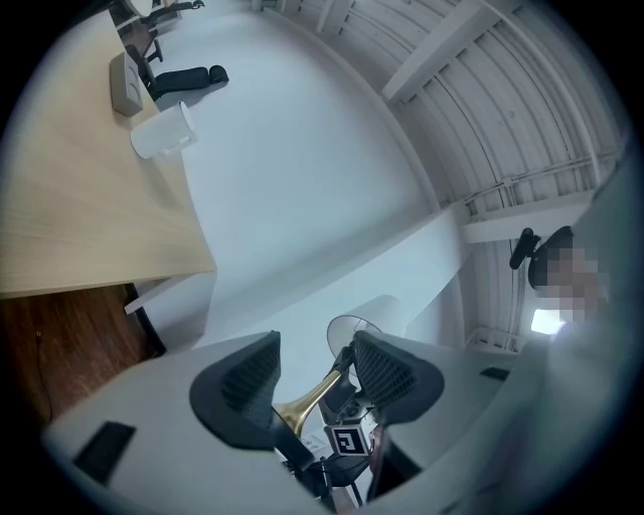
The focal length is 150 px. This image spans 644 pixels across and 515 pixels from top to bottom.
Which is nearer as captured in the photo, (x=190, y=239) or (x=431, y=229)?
(x=190, y=239)

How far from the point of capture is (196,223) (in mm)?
771

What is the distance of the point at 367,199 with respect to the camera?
1.164 m

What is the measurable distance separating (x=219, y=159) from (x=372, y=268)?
4.131ft

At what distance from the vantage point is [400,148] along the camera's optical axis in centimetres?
131.3

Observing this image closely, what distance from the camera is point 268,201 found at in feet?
3.118

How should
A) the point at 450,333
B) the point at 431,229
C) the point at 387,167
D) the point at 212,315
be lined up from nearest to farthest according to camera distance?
the point at 212,315 → the point at 431,229 → the point at 387,167 → the point at 450,333

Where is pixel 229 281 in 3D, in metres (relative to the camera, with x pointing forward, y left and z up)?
(0.867, 0.553, -0.163)

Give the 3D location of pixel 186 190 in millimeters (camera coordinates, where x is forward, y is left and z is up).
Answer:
(750, 844, 414)

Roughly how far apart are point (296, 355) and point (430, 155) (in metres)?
2.212

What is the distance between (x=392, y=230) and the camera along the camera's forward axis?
1.226 m

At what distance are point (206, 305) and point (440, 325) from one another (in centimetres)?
226.6

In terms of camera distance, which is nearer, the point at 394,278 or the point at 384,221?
the point at 394,278

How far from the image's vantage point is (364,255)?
39.73 inches

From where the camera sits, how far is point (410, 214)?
1.296 m

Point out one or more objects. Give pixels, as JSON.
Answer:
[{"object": "brass stem", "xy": [307, 402]}]

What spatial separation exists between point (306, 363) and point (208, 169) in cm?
137.9

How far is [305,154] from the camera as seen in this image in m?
1.034
